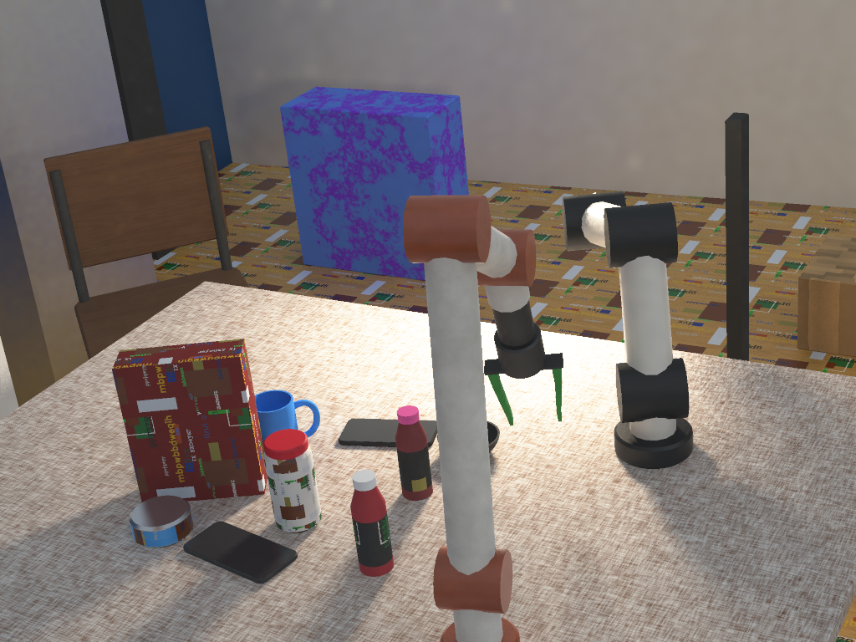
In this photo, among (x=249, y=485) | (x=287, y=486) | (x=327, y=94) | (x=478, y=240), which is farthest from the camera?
(x=327, y=94)

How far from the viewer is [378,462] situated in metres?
2.055

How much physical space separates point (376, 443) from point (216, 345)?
300 mm

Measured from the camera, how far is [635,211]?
1.918 meters

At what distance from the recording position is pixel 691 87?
4911 mm

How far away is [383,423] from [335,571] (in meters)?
0.363

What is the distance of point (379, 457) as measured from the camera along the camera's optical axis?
81.41 inches

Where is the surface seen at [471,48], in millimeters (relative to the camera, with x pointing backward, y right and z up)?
(-5220, 164, 1018)

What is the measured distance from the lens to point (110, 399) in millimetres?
2318

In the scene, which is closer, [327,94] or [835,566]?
[835,566]

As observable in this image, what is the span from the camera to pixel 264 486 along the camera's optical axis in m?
2.013

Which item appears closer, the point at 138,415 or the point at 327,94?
the point at 138,415

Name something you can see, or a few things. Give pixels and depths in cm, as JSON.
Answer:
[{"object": "box", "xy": [191, 420], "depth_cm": 195.3}, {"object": "jar", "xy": [292, 481], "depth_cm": 186.9}]

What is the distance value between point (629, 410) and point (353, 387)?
0.523 metres

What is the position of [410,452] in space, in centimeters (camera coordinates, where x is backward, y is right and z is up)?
(-192.0, -2.5, -18.1)

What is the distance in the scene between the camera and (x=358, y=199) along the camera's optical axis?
4.640 metres

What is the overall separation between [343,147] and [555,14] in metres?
1.005

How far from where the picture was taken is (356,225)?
15.390 feet
